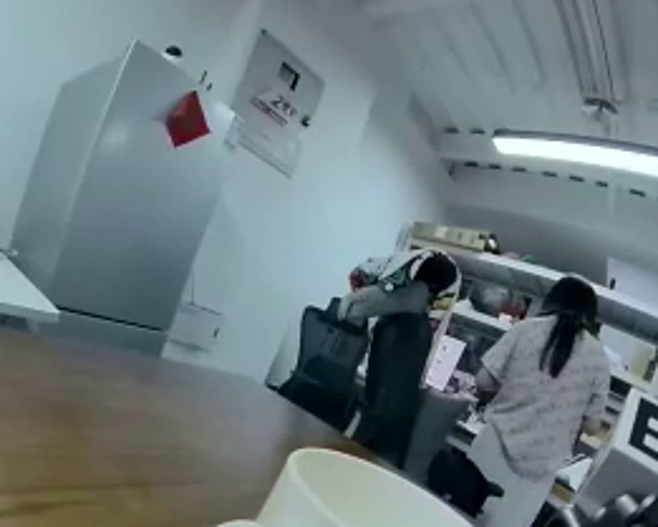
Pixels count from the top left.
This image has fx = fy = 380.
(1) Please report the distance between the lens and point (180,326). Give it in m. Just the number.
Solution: 1.77
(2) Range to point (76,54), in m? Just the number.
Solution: 1.47
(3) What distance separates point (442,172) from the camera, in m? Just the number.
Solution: 3.96
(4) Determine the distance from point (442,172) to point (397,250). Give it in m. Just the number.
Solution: 1.08
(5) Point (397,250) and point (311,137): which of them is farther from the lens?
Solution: point (397,250)
